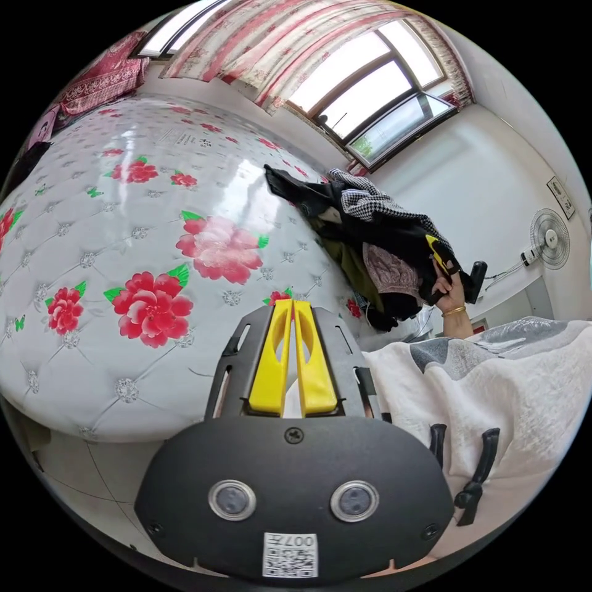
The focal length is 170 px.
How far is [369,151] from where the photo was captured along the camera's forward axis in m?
1.615

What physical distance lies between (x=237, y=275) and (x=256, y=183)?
0.450 meters

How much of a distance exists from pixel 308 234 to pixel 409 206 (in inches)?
66.37

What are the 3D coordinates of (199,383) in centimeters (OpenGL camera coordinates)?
(-13.7, -11.4, -19.8)

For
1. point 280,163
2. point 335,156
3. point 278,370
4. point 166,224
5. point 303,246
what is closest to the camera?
point 278,370

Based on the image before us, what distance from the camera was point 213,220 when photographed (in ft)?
1.122

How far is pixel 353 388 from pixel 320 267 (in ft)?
1.577

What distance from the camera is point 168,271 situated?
236 millimetres

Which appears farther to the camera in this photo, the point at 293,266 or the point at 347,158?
the point at 347,158

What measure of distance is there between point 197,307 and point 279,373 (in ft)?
0.762

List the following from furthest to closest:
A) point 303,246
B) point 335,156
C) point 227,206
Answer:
point 335,156 > point 303,246 > point 227,206

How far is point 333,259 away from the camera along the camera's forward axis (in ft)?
1.998

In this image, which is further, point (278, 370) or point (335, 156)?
point (335, 156)

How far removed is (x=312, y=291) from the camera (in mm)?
438

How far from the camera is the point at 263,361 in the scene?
7.7cm

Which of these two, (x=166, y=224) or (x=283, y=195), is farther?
(x=283, y=195)

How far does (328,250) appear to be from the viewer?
610mm

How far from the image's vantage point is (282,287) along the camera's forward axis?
15.05 inches

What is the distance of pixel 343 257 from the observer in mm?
568

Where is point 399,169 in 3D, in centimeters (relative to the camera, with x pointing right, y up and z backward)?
(118.6, 154.4, -148.3)

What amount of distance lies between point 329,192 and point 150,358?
2.521ft

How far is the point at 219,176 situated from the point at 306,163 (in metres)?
1.498

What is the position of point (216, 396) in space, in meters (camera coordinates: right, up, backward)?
(-0.034, -0.040, -0.060)
